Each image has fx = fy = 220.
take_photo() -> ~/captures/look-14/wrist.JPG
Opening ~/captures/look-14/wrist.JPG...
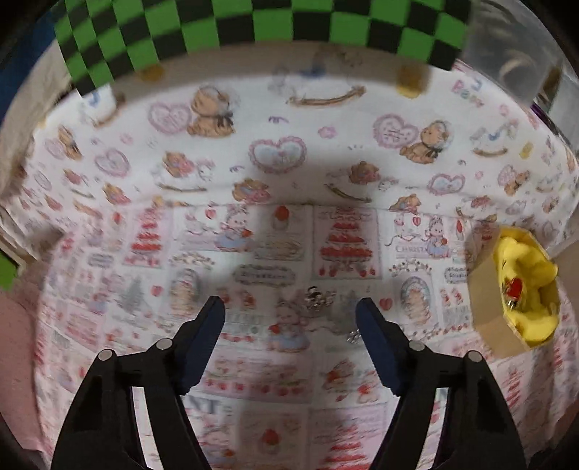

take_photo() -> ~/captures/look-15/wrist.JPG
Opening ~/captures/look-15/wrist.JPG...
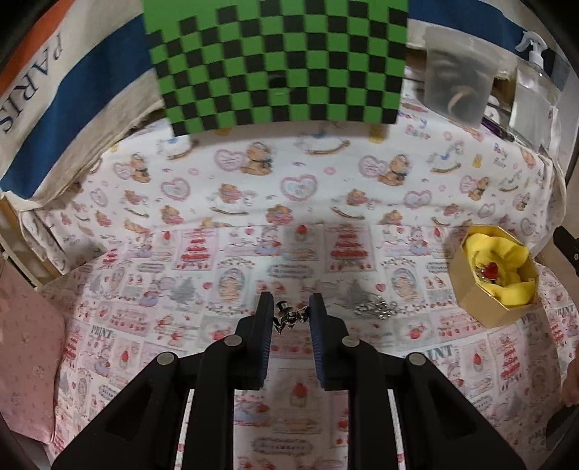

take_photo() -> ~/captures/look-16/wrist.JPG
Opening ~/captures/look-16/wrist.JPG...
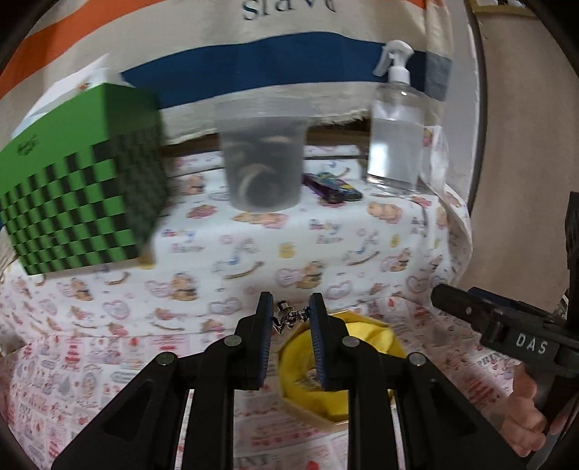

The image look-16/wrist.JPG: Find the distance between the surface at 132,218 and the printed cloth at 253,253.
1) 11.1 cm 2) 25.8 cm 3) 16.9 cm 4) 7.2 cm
1) 11.1 cm
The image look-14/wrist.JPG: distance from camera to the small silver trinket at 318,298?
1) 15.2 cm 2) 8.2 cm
1) 15.2 cm
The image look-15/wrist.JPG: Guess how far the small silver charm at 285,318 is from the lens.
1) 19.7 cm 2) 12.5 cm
2) 12.5 cm
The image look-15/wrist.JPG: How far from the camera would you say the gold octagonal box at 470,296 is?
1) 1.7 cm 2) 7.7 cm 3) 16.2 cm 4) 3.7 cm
3) 16.2 cm
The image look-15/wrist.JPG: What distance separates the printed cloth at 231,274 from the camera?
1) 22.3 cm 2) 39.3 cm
1) 22.3 cm
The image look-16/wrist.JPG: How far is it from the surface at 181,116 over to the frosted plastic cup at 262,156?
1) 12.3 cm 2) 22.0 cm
1) 12.3 cm
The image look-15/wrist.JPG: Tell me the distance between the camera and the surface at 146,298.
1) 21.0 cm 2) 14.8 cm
1) 21.0 cm
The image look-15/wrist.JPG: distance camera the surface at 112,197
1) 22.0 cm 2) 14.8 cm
1) 22.0 cm
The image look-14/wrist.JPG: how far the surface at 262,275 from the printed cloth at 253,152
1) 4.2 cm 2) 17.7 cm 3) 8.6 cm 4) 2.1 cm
3) 8.6 cm
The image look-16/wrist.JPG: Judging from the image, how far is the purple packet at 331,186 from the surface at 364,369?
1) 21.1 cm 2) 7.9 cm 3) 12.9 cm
1) 21.1 cm
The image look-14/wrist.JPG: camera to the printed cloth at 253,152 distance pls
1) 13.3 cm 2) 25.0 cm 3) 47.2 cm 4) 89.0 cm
1) 13.3 cm
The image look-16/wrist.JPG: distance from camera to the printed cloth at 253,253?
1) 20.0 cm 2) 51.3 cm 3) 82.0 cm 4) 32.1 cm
1) 20.0 cm
